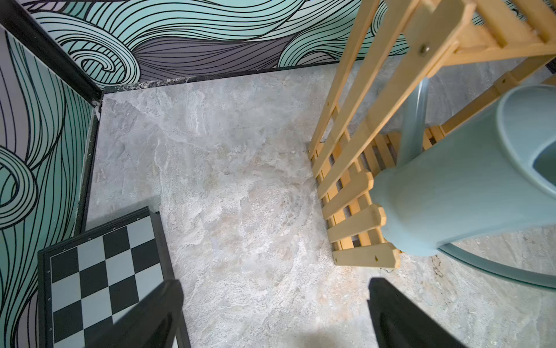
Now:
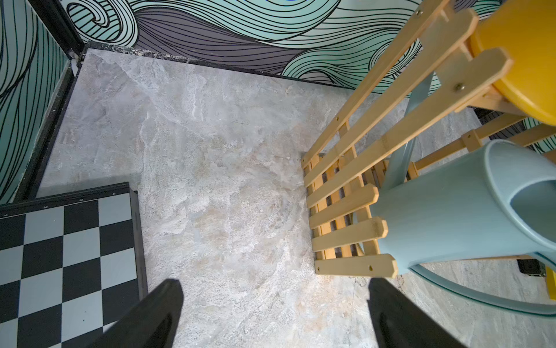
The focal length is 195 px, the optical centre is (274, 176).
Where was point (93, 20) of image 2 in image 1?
[102, 69]
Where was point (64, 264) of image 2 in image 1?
[109, 284]
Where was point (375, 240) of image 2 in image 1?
[377, 228]
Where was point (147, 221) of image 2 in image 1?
[171, 236]
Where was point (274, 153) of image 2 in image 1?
[278, 150]
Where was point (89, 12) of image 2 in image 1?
[98, 63]
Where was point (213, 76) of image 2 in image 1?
[210, 89]
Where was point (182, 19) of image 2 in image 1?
[172, 43]
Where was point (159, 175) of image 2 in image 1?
[175, 193]
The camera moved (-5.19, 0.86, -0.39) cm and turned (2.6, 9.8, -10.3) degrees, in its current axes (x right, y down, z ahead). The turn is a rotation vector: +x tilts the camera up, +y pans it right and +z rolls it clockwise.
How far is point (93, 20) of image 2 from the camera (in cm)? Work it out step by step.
In image 1: (102, 69)
Lens distortion: small, but non-square pixels can throw off triangulation
Depth ≈ 36.8 cm
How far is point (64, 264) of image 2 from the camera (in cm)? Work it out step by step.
In image 1: (109, 284)
Lens distortion: small, but non-square pixels can throw off triangulation
Depth ≈ 22.3 cm
